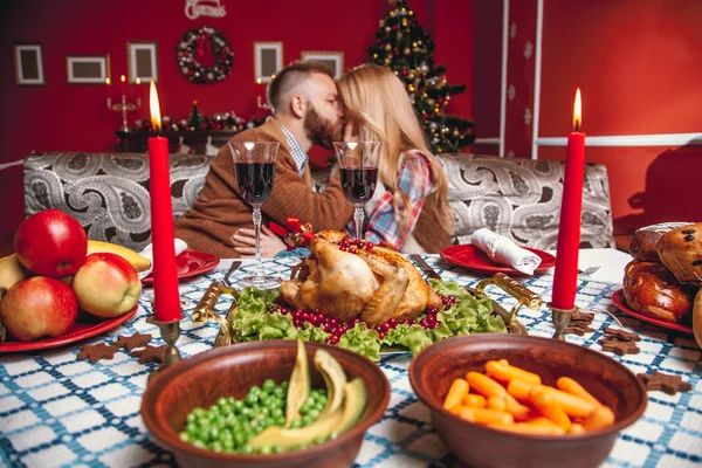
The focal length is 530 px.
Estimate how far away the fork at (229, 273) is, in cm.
134.5
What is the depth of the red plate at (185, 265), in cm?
140.3
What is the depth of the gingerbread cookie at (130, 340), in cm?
91.0
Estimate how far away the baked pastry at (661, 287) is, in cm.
97.0
